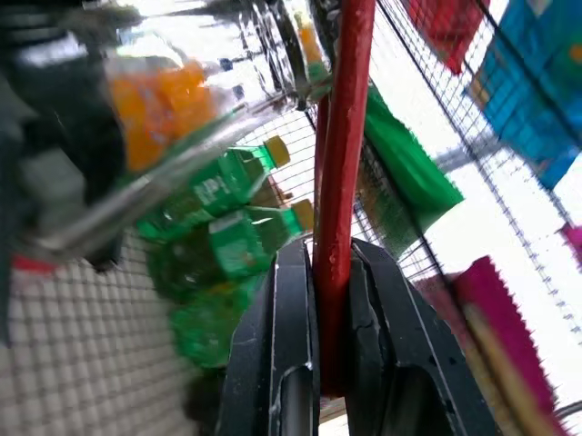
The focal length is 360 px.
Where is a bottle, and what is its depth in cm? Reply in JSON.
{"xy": [233, 247], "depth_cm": 35.3}
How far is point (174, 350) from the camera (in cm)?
32.5
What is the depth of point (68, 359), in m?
0.212
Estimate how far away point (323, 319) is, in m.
0.071
